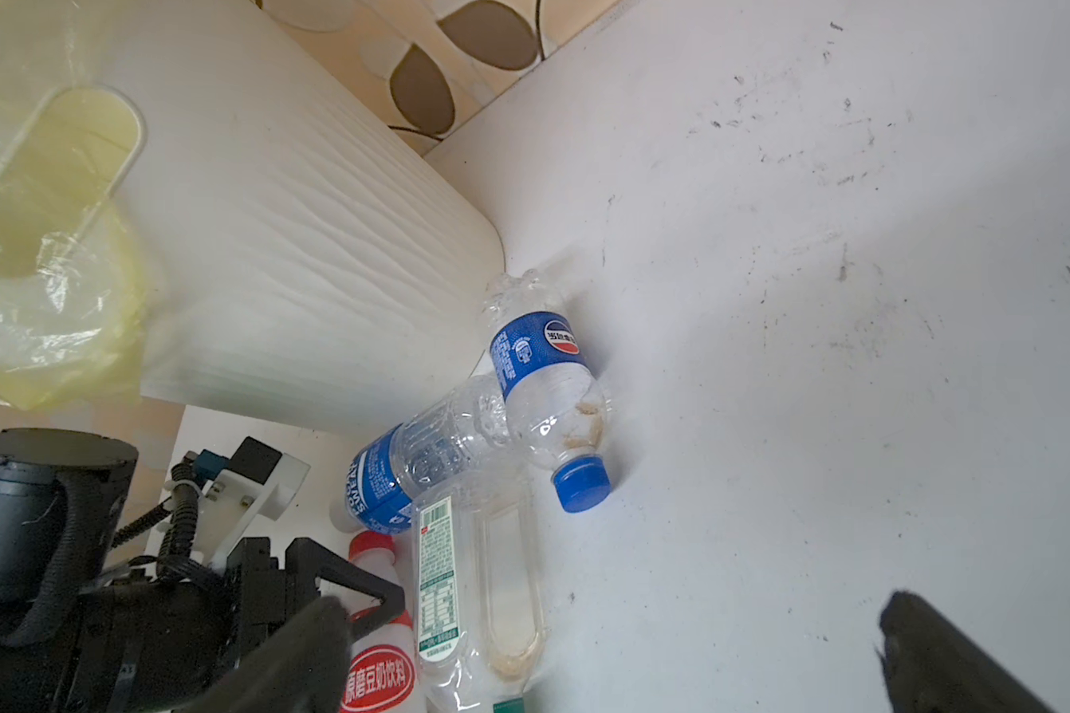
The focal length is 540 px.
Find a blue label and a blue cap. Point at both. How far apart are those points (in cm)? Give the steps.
Blue label: pixel (537, 342), depth ≈ 33.4 cm
Blue cap: pixel (580, 482), depth ≈ 29.8 cm
Gap across the image ≈ 7.7 cm
Depth gap = 33.4 - 29.8 = 3.6 cm
Total distance = √(gap across the image² + depth gap²) = √(7.7² + 3.6²) = 8.5 cm
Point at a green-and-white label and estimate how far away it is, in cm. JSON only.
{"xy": [436, 525], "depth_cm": 31.5}
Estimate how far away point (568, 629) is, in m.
0.308
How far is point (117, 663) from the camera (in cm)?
25.6
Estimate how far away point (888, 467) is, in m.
0.252
